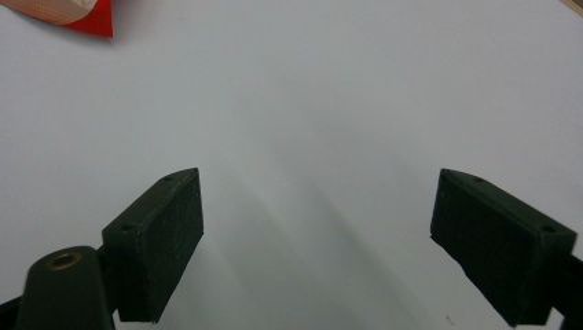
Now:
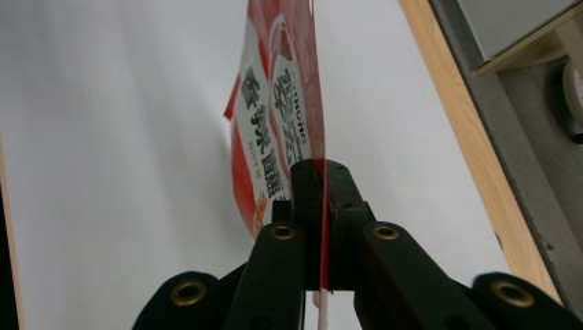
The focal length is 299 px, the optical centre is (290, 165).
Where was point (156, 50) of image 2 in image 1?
out of view
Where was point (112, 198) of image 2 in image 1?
[43, 155]
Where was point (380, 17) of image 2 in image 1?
out of view
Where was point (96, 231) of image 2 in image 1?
[23, 231]
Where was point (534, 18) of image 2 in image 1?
out of view
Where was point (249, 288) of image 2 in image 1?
on the gripper
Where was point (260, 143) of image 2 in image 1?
out of view
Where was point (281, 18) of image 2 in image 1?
out of view
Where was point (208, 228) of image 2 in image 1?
[266, 157]
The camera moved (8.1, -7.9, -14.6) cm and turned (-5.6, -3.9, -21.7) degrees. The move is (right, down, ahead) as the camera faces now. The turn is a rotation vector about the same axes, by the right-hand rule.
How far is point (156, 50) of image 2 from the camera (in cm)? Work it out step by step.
Same point in image 1: out of view, so can't triangulate
Estimated depth: about 31.5 cm
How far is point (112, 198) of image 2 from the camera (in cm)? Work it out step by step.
Same point in image 1: (43, 155)
Lens distortion: small
With the camera's turn undone = (43, 155) rotated by (5.6, 3.9, 21.7) degrees = (96, 43)
Disparity in y = 43 - 198 = -155 px
Pixels from centre = 43 - 165 = -122 px
Depth = (focal length * move down - pixels from centre * move ahead) / disparity = (299 * (-7.9) - (-122) * (-14.6)) / (-155) = (-2362.1 - 1781.2) / (-155) = -4143.3 / (-155) = 26.7 cm
